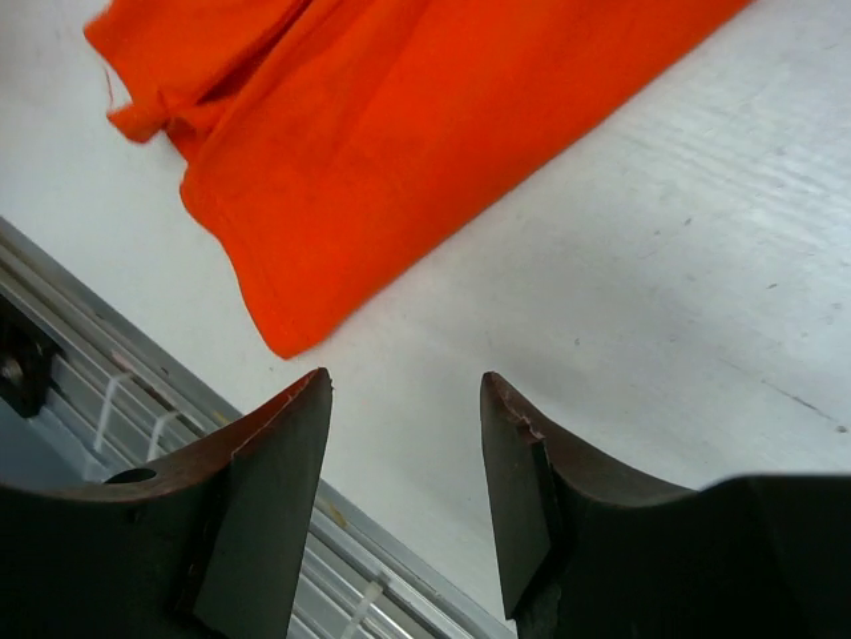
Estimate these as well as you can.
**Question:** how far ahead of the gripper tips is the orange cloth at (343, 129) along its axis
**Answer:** About 5.1 inches, forward only.

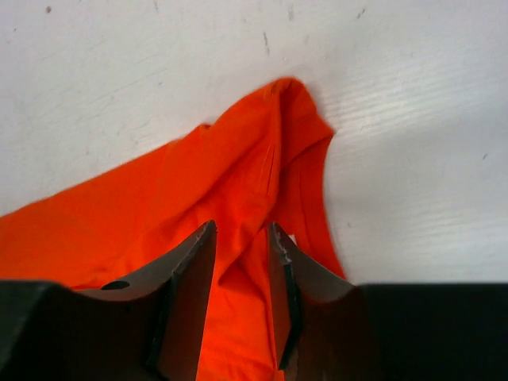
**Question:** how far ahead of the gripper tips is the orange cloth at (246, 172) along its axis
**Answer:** About 2.9 inches, forward only.

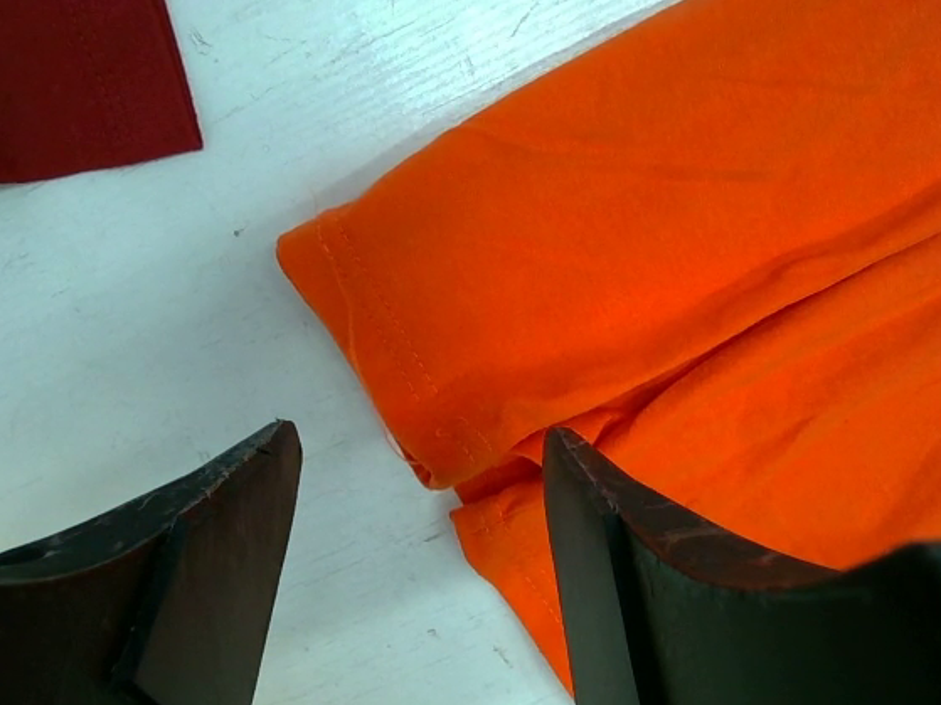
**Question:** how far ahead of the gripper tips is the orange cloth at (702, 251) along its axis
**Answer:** About 2.9 inches, forward only.

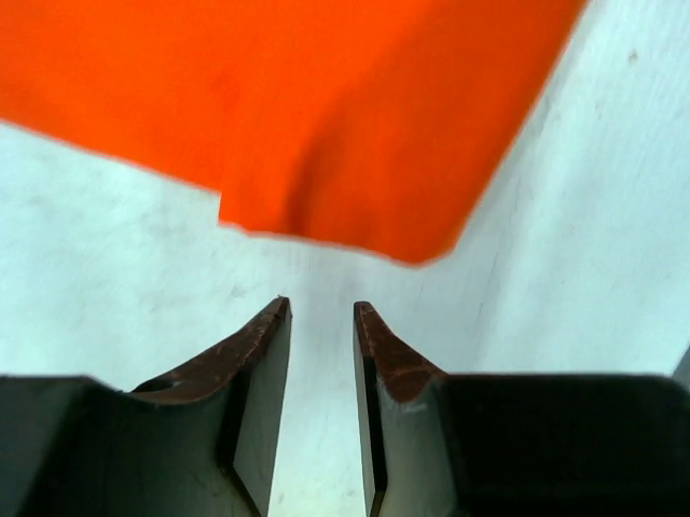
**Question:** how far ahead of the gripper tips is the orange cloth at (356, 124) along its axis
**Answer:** About 1.8 inches, forward only.

